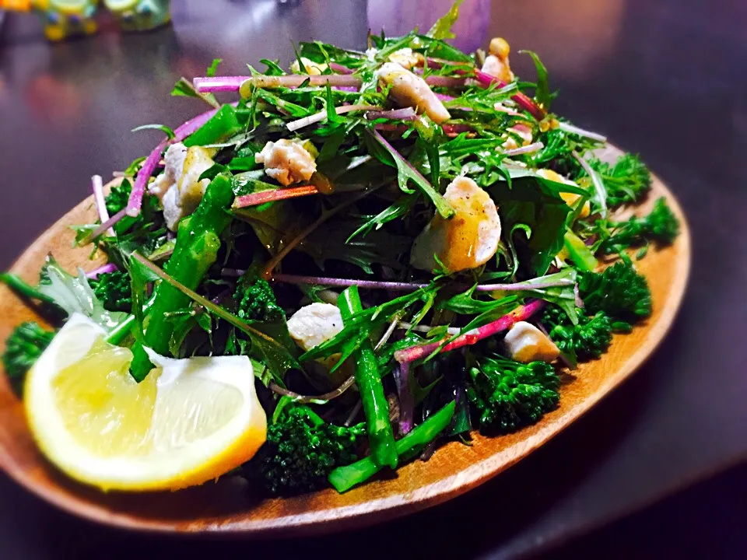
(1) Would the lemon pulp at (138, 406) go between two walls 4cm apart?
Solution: Yes
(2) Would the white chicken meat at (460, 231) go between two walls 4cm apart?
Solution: Yes
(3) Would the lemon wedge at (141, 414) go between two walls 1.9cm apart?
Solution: No
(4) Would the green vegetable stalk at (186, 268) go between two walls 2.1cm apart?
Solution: Yes
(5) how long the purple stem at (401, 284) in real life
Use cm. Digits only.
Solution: 10.9
